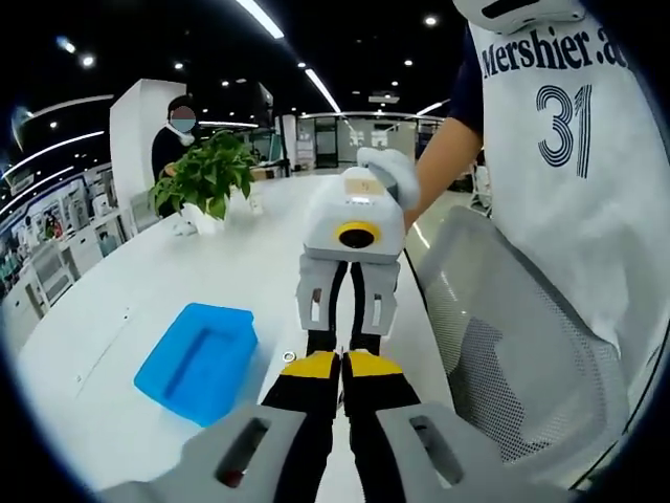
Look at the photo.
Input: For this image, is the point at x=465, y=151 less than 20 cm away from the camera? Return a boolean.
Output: False
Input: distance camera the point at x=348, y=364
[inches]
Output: I'd estimate 4.0 in.
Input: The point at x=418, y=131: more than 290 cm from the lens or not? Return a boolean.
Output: True
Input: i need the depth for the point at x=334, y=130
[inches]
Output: Around 214.3 in.
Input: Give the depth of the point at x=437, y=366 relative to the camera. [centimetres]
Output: The point at x=437, y=366 sits about 23.6 cm away.
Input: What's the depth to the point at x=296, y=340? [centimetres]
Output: Around 29.3 cm.
